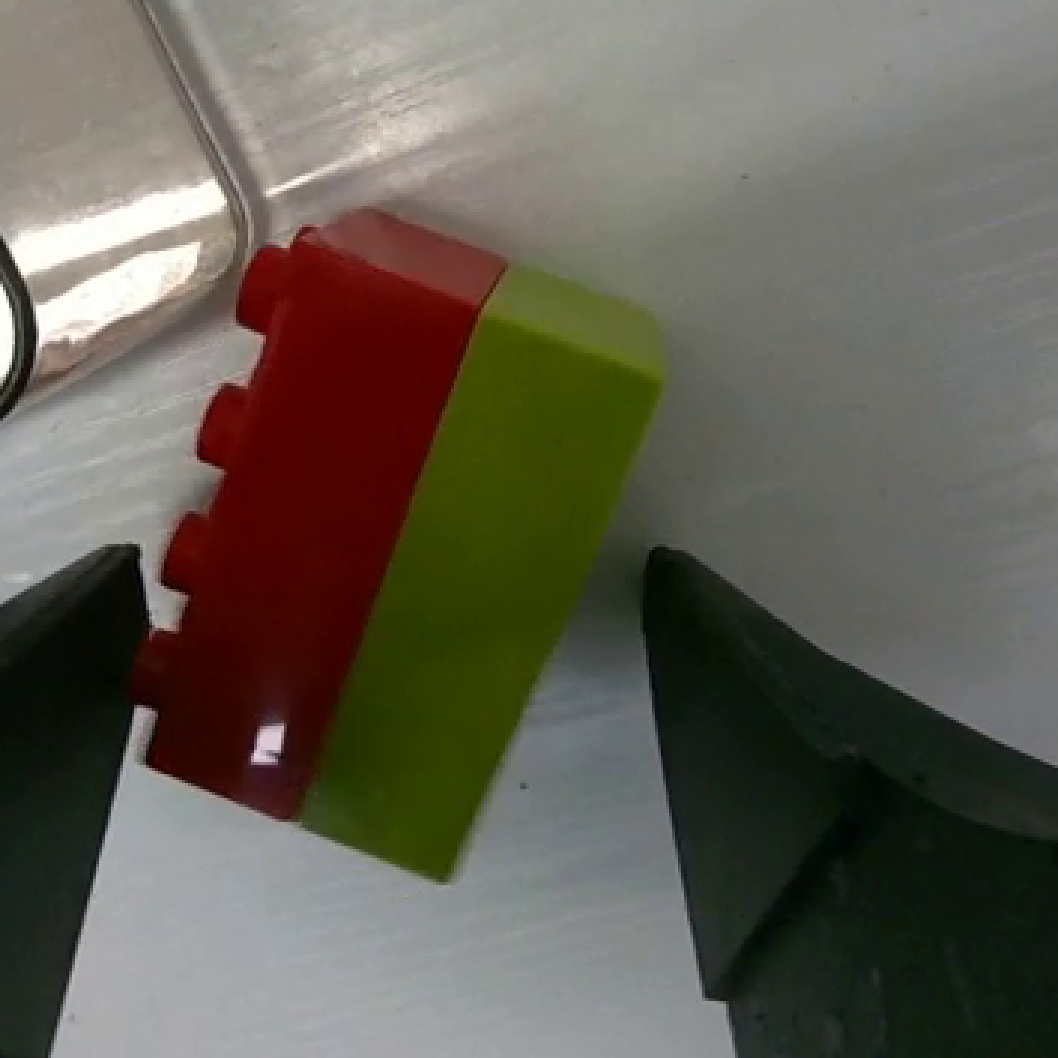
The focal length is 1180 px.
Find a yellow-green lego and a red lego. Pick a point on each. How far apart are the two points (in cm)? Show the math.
Yellow-green lego: pixel (500, 560), depth ~ 11.8 cm
Red lego: pixel (306, 530), depth ~ 12.0 cm
Gap in the image plane ~ 2.0 cm
Depth gap = 12.0 - 11.8 = 0.2 cm
Straight-line distance = sqrt(gap in the image plane**2 + depth gap**2) = sqrt(2.0**2 + 0.2**2) = 2.0 cm
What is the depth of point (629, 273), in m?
0.14
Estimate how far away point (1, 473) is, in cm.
16.0
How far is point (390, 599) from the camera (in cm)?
12.1
